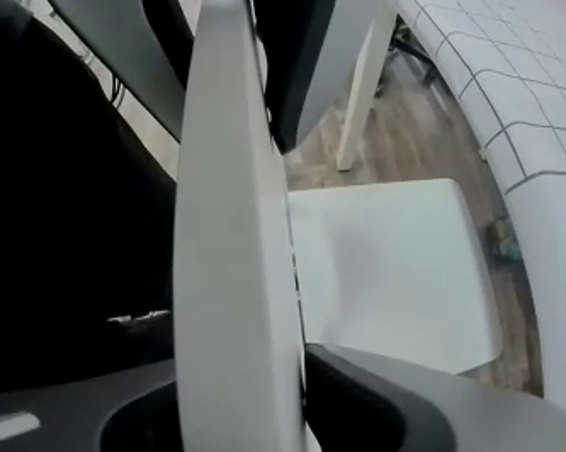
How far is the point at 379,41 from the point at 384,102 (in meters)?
0.71

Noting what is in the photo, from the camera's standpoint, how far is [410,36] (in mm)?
1150

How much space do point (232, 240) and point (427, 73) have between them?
1560 mm

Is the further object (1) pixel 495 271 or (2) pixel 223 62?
(1) pixel 495 271

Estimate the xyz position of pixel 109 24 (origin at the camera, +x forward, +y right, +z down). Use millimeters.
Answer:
(52, -49, -56)

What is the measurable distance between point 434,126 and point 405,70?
15.94 inches

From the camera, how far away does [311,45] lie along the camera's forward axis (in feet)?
0.25

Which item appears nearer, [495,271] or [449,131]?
[495,271]

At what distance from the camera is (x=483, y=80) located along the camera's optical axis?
19.1 centimetres

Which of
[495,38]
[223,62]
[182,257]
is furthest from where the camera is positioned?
[495,38]

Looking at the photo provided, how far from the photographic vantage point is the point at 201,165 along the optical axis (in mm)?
59

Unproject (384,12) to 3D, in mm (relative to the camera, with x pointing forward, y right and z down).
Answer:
(407, 208, -429)

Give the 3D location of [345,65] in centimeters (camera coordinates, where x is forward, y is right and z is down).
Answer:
(8.5, 2.4, -6.0)

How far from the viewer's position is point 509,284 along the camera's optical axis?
2.690ft

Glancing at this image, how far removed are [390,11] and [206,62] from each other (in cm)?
55.7

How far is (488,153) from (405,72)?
4.359ft

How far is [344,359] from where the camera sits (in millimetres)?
91

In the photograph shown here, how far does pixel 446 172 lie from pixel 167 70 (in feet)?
3.87

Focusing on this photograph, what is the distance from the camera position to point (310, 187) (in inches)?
38.63

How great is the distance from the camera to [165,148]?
1.10 metres

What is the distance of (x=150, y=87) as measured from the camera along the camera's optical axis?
0.07 metres

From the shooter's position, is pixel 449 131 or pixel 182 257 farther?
pixel 449 131

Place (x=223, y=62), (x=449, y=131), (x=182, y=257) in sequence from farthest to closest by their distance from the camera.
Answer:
1. (x=449, y=131)
2. (x=223, y=62)
3. (x=182, y=257)
